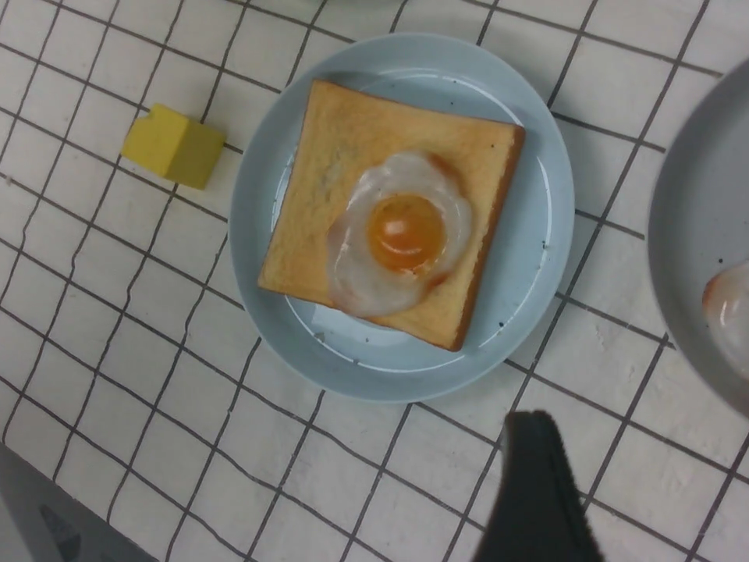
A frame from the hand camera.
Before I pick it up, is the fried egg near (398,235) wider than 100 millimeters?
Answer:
No
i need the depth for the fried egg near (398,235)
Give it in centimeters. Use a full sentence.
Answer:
The camera is separated from the fried egg near (398,235) by 34.4 centimeters.
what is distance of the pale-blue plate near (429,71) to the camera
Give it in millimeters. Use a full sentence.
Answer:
The pale-blue plate near (429,71) sits 371 millimeters from the camera.
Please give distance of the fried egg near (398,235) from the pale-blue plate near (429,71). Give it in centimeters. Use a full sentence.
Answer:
A string stretched from the fried egg near (398,235) to the pale-blue plate near (429,71) would measure 9.4 centimeters.
